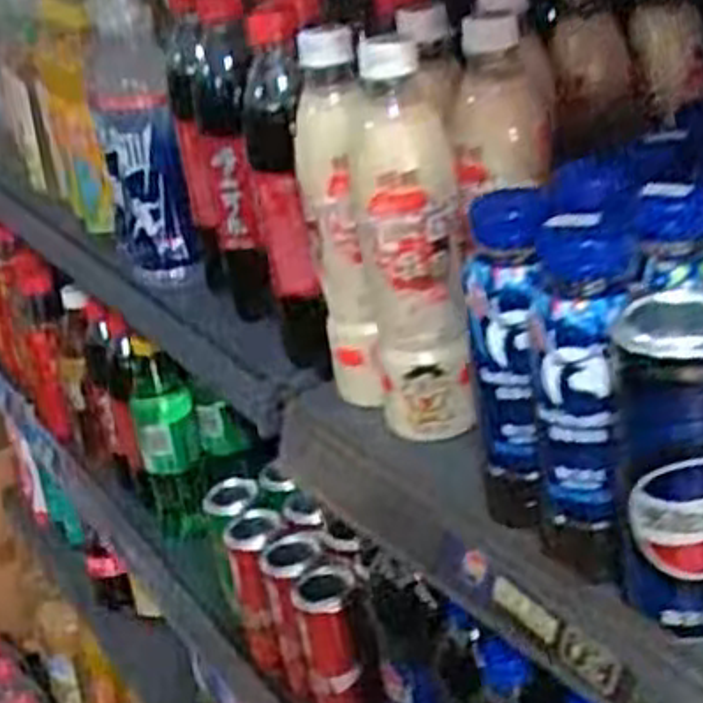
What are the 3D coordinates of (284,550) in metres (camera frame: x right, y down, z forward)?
(-0.054, 0.163, 0.942)

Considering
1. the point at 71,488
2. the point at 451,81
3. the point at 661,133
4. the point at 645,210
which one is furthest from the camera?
the point at 71,488

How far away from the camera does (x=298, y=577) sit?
0.919 meters

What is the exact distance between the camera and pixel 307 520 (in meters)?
0.990

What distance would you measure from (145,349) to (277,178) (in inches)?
18.59

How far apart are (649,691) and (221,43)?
1.729 ft

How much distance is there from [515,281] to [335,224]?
0.560ft

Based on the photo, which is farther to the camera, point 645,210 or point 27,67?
point 27,67

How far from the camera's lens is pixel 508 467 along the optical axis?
0.571 metres

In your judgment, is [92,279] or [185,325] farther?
[92,279]

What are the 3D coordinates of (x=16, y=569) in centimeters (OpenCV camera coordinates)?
(-54.1, 35.5, 189.2)

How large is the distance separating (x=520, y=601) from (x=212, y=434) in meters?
0.677

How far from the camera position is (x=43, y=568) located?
1.831 m

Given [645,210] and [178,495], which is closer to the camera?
[645,210]

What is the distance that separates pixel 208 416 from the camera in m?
1.195

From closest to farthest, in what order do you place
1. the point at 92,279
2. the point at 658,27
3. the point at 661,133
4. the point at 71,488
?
the point at 661,133, the point at 658,27, the point at 92,279, the point at 71,488

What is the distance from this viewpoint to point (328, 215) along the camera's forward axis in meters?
0.666

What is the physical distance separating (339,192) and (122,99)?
347 mm

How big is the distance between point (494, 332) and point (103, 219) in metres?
0.652

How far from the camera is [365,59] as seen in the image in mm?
607

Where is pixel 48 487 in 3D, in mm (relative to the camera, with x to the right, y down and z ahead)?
(-454, 204, 1753)

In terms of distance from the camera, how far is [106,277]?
102.9 centimetres

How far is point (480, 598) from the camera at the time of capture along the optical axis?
59.2 centimetres
